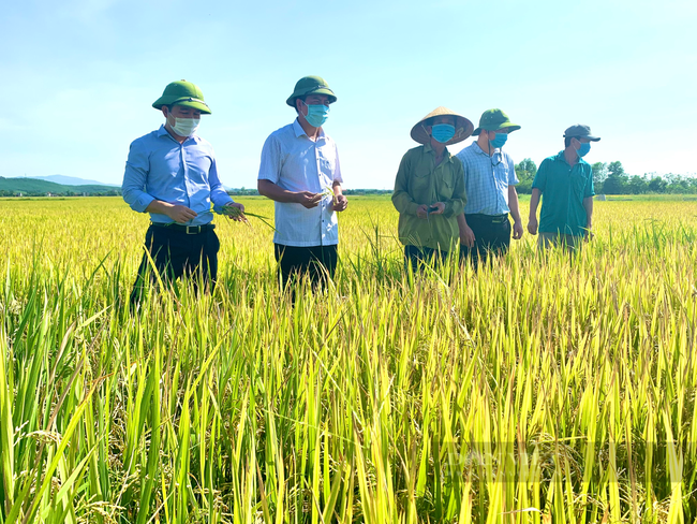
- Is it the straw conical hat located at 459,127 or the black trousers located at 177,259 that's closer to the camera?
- the black trousers
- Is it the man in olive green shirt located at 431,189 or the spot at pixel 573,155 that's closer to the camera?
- the man in olive green shirt located at 431,189
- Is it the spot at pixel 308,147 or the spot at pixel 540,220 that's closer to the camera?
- the spot at pixel 308,147
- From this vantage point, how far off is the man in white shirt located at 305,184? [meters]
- 3.07 m
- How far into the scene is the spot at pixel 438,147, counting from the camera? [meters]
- 3.45 m
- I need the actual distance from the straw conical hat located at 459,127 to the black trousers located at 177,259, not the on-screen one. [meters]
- 1.90 m
